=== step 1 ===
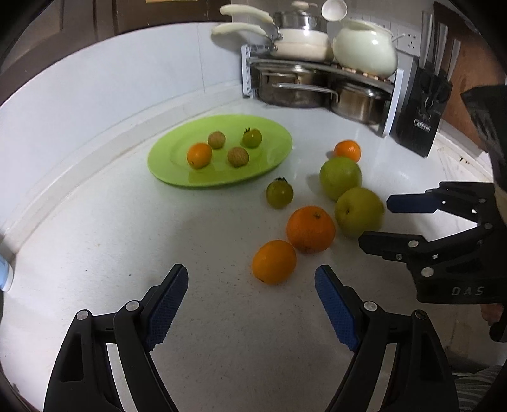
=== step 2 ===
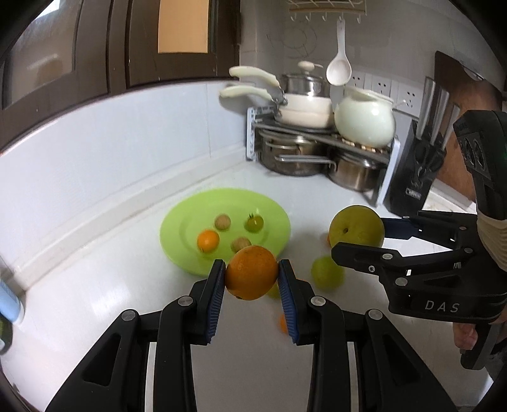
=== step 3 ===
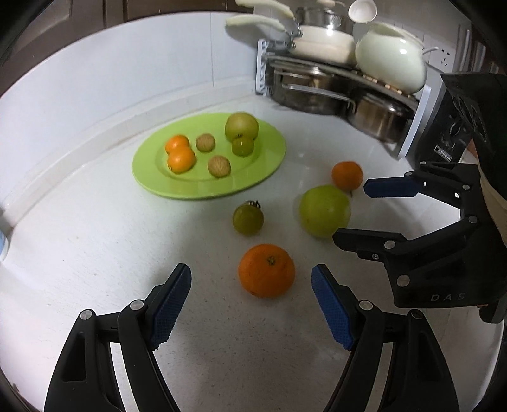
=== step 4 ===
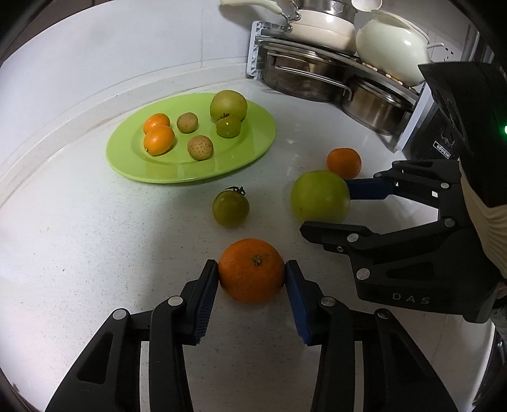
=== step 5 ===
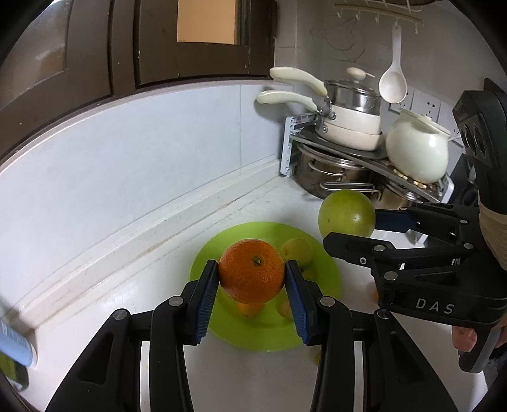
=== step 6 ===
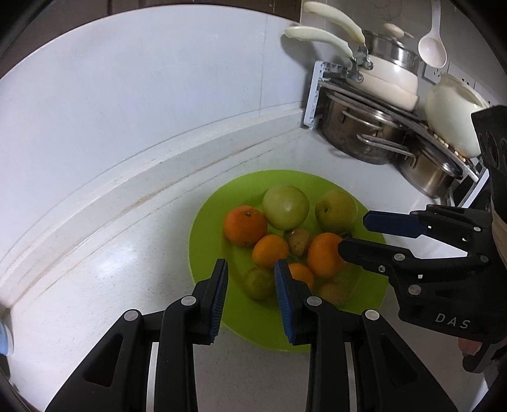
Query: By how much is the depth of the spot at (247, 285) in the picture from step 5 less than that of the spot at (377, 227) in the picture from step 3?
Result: 94 mm
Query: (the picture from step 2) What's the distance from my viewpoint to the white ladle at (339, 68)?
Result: 363 mm
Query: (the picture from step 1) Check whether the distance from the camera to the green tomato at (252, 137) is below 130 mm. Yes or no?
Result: No
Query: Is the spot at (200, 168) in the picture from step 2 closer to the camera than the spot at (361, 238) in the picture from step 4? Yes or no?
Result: No
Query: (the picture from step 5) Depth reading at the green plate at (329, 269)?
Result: 276 mm
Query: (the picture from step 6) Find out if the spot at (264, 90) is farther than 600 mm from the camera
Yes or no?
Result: No
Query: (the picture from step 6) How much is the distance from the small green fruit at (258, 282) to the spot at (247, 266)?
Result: 29 mm
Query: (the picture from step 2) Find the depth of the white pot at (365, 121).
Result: 324 mm
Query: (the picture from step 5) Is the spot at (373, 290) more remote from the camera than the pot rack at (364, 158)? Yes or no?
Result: No
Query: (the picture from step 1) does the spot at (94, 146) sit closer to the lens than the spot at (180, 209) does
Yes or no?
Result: No
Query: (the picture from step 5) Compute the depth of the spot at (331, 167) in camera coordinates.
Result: 382 mm
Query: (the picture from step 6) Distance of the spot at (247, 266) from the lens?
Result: 186 mm
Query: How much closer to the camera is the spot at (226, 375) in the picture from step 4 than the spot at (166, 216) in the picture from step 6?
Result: 135 mm
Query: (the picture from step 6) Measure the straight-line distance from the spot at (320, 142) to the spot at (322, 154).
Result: 50 mm
